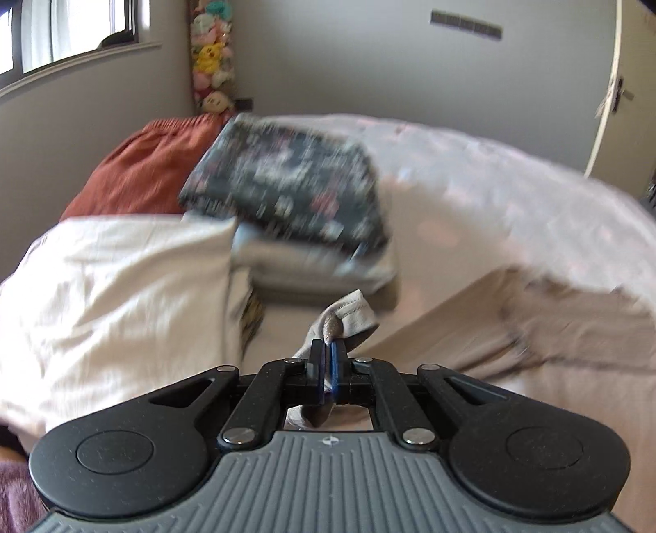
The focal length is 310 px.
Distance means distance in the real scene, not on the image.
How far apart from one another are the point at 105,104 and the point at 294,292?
1.414 m

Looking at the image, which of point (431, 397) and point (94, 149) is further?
point (94, 149)

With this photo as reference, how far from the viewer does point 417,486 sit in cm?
4.5

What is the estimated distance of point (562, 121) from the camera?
1329mm

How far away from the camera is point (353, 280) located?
0.329 metres

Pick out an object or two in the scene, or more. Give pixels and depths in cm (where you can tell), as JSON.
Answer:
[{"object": "beige shirt", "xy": [349, 322], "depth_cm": 15.7}, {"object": "rust-red garment", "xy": [143, 172], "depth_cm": 35.2}, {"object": "white garment", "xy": [122, 295], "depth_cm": 21.6}, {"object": "window", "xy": [74, 37]}]

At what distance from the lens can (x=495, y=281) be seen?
0.396 meters

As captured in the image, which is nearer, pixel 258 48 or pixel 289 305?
pixel 289 305

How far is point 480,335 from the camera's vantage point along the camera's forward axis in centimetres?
34.3

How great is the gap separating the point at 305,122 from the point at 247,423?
1083 millimetres

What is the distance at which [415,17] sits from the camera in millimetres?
1223

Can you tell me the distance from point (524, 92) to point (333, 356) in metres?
2.025

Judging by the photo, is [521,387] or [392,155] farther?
[392,155]

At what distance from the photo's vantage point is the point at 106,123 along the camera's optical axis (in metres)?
1.009

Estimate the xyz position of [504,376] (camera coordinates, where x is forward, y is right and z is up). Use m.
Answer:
(0.301, 0.205, -0.121)

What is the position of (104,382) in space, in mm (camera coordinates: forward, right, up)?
(164, -160, -78)

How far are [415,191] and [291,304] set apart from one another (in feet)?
1.264

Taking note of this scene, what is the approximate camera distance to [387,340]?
0.337 meters
